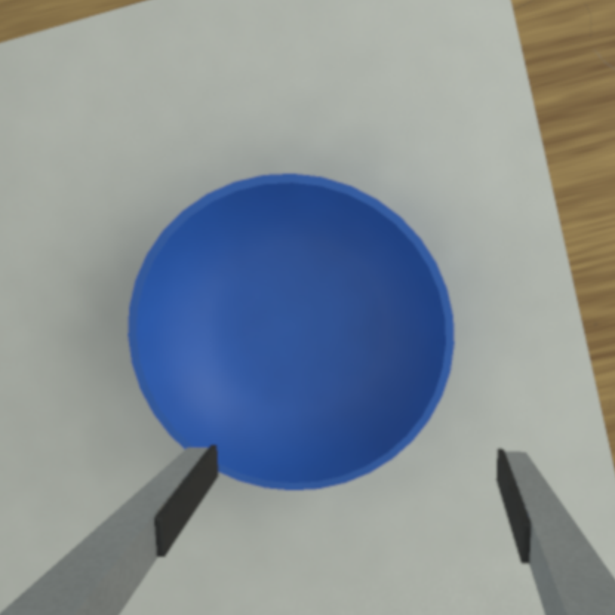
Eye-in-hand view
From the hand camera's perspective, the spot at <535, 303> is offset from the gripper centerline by 1.0 centimeters up.
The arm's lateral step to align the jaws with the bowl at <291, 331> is 3.5 centimeters left.
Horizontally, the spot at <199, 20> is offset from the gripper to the left.
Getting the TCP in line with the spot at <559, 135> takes 6.6 centimeters right and 7.3 centimeters up.
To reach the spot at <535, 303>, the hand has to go right.
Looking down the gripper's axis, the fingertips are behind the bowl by 11.3 centimeters.
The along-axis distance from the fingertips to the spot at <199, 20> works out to 11.7 centimeters.
